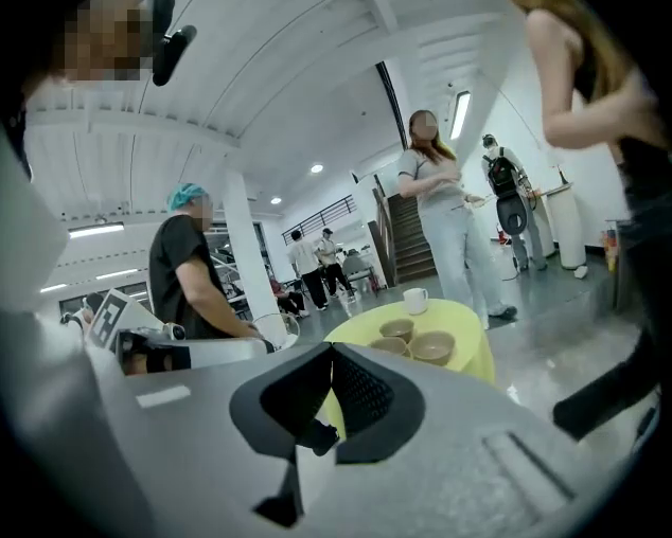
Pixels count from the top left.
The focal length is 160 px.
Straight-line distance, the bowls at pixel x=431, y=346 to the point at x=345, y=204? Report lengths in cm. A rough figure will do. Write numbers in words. six hundred sixty centimetres
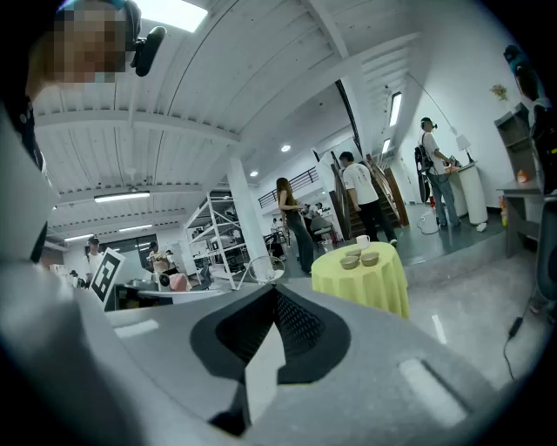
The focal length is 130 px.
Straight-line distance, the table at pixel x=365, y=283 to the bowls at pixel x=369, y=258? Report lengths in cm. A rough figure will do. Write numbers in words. fourteen centimetres
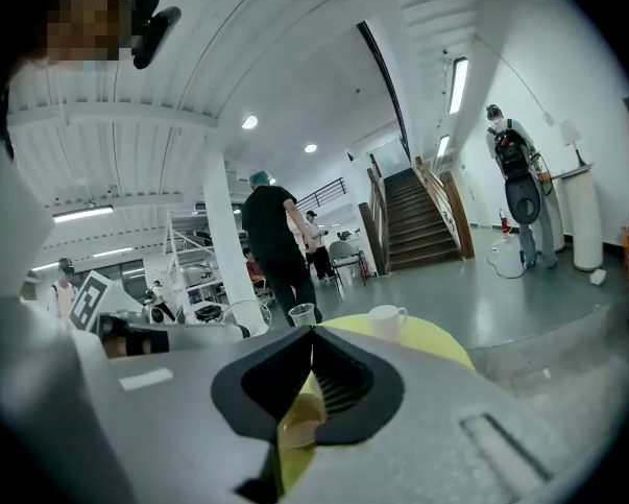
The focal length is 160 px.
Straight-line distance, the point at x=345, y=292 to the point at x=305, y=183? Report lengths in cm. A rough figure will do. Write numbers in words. five hundred eighty centimetres
